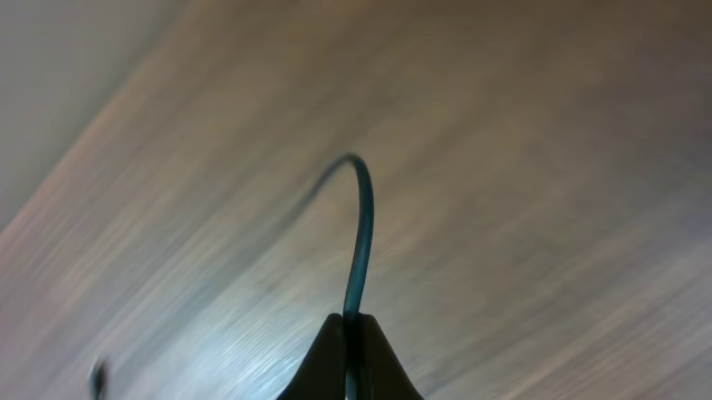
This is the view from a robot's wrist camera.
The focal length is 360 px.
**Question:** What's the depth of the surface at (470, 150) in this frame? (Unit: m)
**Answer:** 0.274 meters.

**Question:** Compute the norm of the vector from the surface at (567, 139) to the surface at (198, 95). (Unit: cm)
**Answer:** 35.3 centimeters.

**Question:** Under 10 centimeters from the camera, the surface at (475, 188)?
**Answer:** No.

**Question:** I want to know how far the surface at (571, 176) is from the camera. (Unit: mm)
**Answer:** 247 millimeters.

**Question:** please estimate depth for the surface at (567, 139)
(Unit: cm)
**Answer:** 25.1 centimeters.

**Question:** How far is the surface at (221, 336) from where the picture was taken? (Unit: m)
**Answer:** 0.331 meters.

